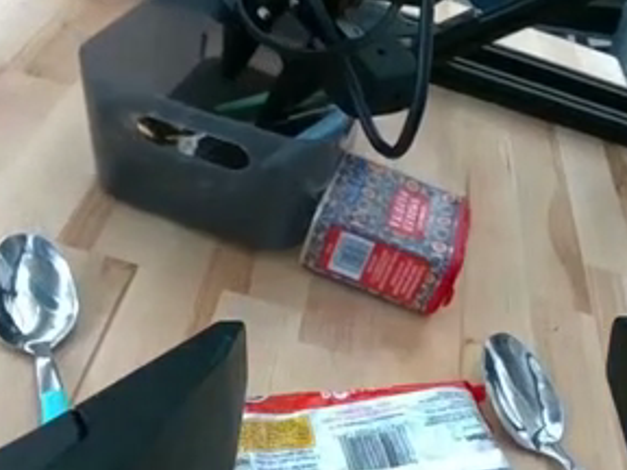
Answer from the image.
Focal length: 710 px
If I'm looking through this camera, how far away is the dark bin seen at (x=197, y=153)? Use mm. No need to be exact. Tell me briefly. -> I'd say 362 millimetres.
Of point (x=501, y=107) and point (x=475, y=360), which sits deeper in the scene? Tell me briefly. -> I'd go with point (x=501, y=107).
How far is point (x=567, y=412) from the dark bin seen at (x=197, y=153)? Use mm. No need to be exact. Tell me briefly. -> Approximately 237 millimetres.
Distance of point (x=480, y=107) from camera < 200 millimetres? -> no
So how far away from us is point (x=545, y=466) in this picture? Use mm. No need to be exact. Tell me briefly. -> Roughly 340 millimetres from the viewpoint.
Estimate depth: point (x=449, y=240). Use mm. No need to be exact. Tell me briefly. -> It's roughly 373 millimetres from the lens.
